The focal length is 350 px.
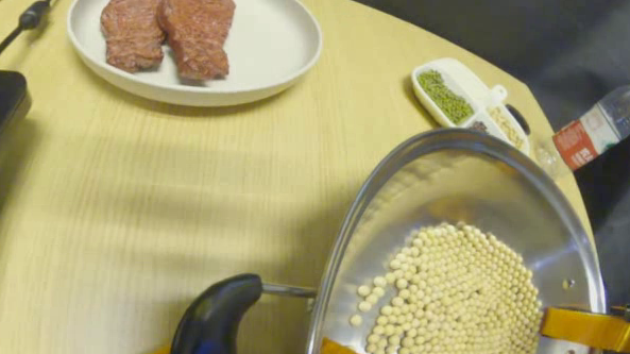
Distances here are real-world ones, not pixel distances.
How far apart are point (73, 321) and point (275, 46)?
0.966 feet

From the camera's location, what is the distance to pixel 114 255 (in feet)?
0.50

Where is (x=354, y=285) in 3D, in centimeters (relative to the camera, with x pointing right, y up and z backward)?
(2.5, -7.1, -19.0)

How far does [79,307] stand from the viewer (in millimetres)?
130

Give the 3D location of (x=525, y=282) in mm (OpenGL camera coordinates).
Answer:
(191, -101, -246)

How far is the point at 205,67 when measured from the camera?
0.760ft

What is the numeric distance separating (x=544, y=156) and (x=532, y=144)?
42mm

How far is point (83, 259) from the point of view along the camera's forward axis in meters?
0.14

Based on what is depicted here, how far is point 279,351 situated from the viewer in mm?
165

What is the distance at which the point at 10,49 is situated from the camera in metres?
0.18

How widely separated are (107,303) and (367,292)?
5.81 inches

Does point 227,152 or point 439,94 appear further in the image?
point 439,94

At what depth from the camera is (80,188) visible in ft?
0.53

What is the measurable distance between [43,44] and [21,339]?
261 millimetres

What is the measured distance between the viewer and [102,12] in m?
0.22

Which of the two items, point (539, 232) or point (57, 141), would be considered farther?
point (539, 232)

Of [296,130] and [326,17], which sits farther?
[326,17]

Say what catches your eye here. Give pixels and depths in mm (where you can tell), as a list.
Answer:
- steel pot (509, 219): 251 mm
- cable (31, 16)
